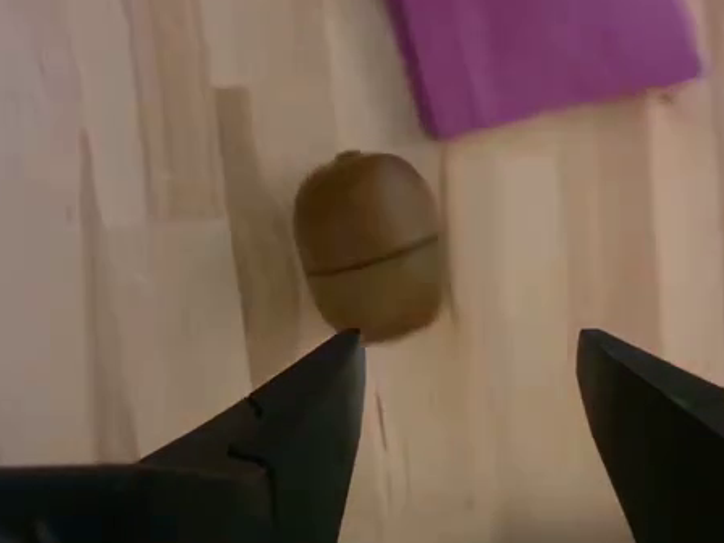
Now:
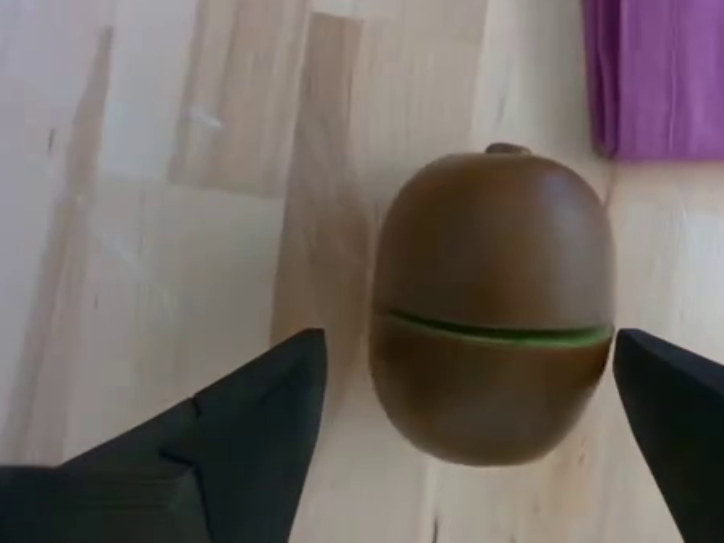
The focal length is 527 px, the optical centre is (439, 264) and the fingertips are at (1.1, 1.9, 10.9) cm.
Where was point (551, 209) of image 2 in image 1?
[385, 188]
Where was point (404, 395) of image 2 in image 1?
[337, 316]
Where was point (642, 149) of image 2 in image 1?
[454, 128]
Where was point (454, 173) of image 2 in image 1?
[324, 177]
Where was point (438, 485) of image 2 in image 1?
[370, 365]
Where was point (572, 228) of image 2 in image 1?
[401, 195]
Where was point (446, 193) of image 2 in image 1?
[324, 189]
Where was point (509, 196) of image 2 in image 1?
[361, 183]
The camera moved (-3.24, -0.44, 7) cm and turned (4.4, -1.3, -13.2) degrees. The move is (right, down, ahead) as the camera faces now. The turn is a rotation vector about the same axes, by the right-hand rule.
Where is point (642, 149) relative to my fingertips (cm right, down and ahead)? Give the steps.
Same point in image 1: (454, 128)
Lens distortion: small
With the camera's turn undone = (454, 128) rotated by (-4.4, 1.3, 13.2) degrees = (491, 178)
Disparity in x = 491 - 642 = -151 px
Pixels from centre = 491 - 439 = 52 px
Depth = (focal length * move right - pixels from centre * move ahead) / disparity = (527 * (-3.24) - 52 * 7) / (-151) = (-1707.48 - 364) / (-151) = -2071.48 / (-151) = 13.7 cm
Right of the camera = (x - centre x) * depth / focal length = (642 - 439) * 13.7 / 527 = 5.3 cm
Down from the camera = (y - centre y) * depth / focal length = (149 - 264) * 13.7 / 527 = -3.0 cm
Offset = (right, down, depth) - fingertips = (5.3, -3.0, 13.7) - (1.1, 1.9, 10.9) = (4.2, -4.9, 2.8) cm
Between the fingers? no
